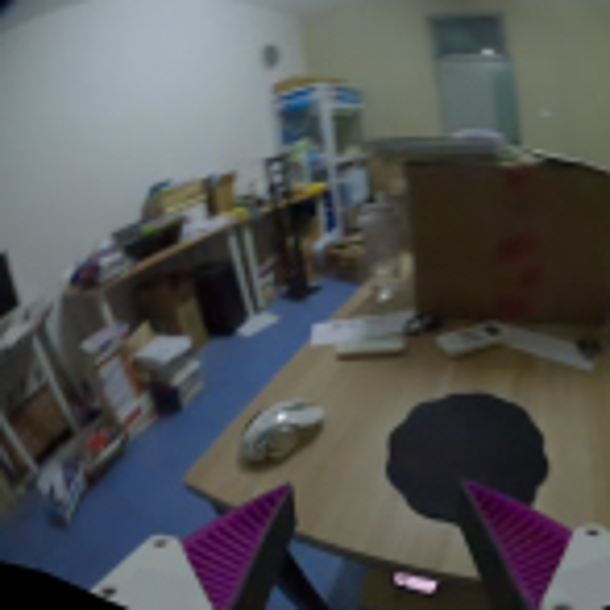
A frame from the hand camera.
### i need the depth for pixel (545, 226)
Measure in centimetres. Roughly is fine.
53 cm

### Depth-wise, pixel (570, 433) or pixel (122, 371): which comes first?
Pixel (570, 433)

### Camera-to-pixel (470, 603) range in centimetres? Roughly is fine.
39 cm

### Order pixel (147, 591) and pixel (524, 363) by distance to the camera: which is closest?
Pixel (147, 591)

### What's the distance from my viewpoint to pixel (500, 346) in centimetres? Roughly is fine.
56 cm

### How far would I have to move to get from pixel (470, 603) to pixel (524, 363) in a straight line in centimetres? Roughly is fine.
42 cm

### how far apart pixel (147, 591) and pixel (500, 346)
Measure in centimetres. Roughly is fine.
63 cm

